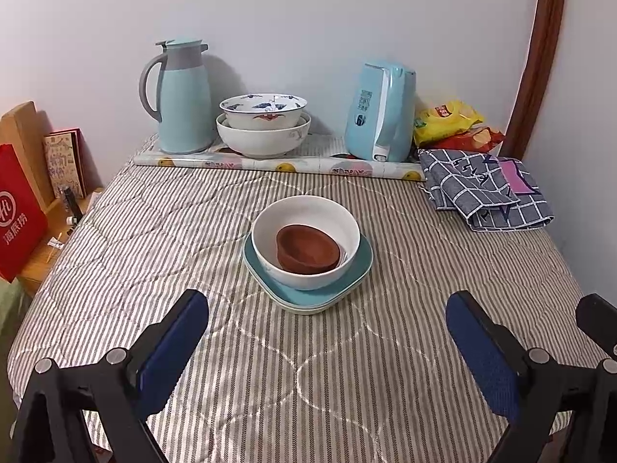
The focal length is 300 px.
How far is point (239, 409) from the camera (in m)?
0.234
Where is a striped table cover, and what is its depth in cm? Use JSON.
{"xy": [244, 357], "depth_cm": 28.0}
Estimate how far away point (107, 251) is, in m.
0.359
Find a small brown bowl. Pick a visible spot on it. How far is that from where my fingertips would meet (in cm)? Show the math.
Where the fingertips would meet: pixel (326, 286), depth ≈ 13.1 cm
Small brown bowl: pixel (306, 249), depth ≈ 33.8 cm
Ahead = object depth − fingertip depth = 33.8 − 13.1 = 20.7 cm
Right of the fingertips ≈ -2.3 cm
Down from the fingertips ≈ 1.2 cm
Straight-line distance = √(ahead² + right² + down²) = √(20.7² + (-2.3)² + 1.2²) = 20.9 cm
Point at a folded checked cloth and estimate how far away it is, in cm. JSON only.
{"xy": [482, 187], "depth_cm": 51.4}
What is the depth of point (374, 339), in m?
0.312
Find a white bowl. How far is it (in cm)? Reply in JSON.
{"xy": [305, 212], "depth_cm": 37.4}
